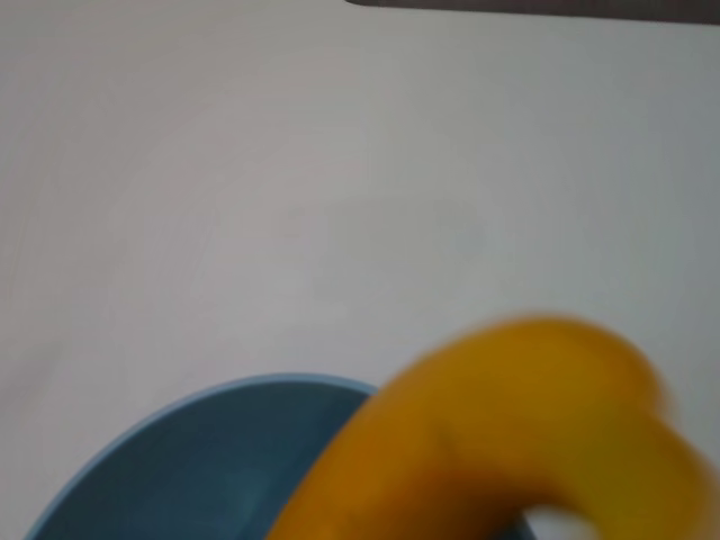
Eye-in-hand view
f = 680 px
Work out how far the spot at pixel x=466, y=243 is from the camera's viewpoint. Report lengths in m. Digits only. 0.334
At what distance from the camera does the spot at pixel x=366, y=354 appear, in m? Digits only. 0.304
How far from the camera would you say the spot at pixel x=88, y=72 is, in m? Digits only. 0.505
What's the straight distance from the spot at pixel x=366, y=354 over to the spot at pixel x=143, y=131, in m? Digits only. 0.239
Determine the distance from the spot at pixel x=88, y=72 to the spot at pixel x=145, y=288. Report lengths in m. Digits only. 0.233
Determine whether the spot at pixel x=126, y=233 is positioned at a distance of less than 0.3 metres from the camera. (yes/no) No
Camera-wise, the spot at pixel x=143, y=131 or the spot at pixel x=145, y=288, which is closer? spot at pixel x=145, y=288
